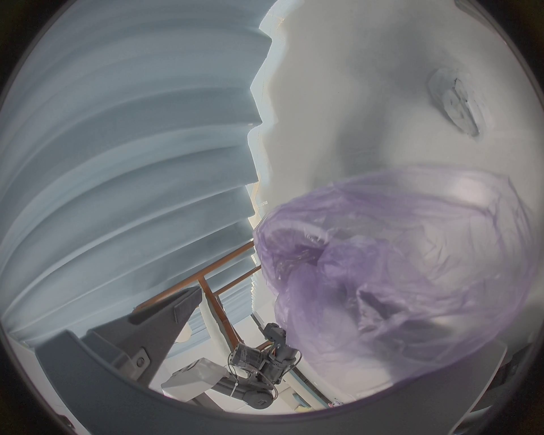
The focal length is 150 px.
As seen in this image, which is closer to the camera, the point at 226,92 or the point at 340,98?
the point at 340,98

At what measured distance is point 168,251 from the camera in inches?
19.65

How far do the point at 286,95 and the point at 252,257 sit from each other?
957 mm

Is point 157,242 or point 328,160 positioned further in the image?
point 157,242

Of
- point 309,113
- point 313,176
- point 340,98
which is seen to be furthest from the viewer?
point 313,176

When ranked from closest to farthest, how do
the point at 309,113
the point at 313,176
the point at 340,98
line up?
the point at 340,98
the point at 309,113
the point at 313,176

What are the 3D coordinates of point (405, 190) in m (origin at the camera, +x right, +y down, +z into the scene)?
(0.248, -0.051, 0.209)

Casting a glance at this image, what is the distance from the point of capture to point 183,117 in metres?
0.272

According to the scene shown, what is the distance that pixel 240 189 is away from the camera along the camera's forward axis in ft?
2.111

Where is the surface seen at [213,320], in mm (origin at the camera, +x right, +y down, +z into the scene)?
(-196, 347, 412)

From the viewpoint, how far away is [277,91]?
1.070ft

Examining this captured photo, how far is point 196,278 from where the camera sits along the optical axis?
527mm

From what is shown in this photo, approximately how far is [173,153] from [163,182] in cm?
9.3

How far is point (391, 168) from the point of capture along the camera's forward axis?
0.714 ft

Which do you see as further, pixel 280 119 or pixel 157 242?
pixel 157 242

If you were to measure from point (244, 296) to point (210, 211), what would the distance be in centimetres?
148.8

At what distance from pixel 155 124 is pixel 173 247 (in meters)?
0.442

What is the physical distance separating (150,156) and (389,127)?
0.574m

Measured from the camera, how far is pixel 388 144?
0.204 m

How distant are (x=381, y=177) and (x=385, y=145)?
6.3 cm

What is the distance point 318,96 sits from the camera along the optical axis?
26.3 centimetres

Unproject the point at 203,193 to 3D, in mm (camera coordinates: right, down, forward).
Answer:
(-218, -78, 444)

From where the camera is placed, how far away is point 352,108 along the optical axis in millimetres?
224
